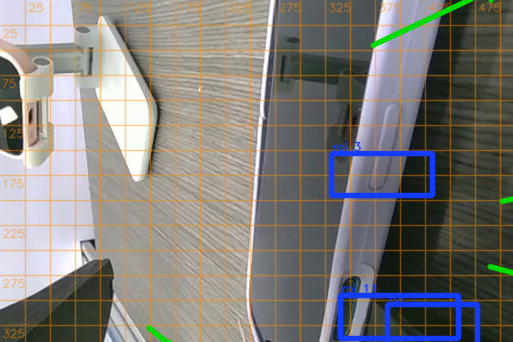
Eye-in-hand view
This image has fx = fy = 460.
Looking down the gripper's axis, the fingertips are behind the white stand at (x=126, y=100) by 0.167 meters.
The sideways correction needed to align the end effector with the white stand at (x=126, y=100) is 0.065 meters left.
